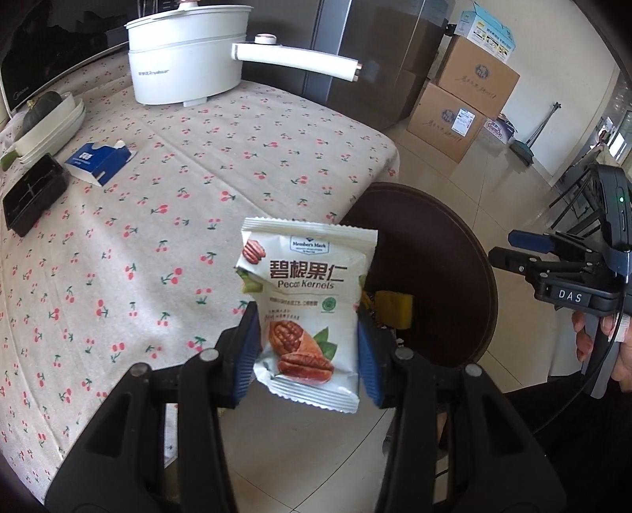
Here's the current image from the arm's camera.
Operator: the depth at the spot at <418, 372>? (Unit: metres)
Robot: 0.066 metres
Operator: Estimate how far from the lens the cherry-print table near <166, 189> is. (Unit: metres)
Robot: 0.207 metres
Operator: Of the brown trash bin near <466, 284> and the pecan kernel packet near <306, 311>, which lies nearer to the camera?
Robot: the pecan kernel packet
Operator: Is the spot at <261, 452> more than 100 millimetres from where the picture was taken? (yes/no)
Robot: yes
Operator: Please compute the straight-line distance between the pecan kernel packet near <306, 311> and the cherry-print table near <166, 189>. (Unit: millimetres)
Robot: 188 millimetres
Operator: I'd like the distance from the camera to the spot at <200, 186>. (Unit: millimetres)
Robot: 214 millimetres
